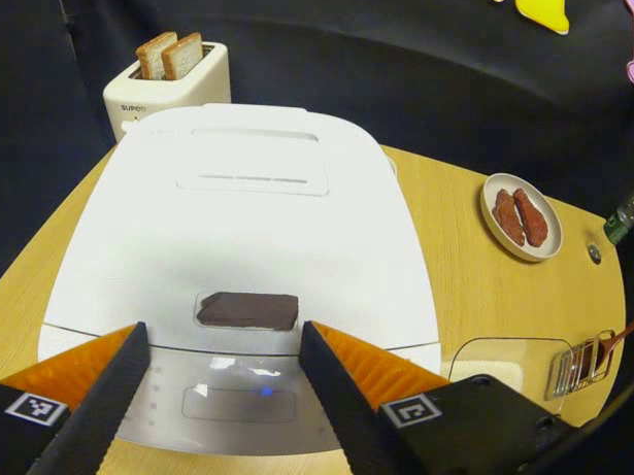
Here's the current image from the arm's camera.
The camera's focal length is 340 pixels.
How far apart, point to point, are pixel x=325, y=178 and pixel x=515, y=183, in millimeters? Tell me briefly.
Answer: Straight-line distance, pixel x=325, y=178 to pixel x=515, y=183: 480 mm.
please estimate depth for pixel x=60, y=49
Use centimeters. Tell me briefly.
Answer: The range from the camera to pixel x=60, y=49 is 39.4 cm.
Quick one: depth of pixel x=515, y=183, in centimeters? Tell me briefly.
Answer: The distance from the camera to pixel x=515, y=183 is 51.8 cm.
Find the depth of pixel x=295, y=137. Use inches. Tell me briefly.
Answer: From where the picture was taken, pixel x=295, y=137 is about 9.1 in away.
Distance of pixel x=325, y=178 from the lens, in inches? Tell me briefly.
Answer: Relative to the camera, pixel x=325, y=178 sits at a depth of 8.3 in.
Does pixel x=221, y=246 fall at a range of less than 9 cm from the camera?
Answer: no
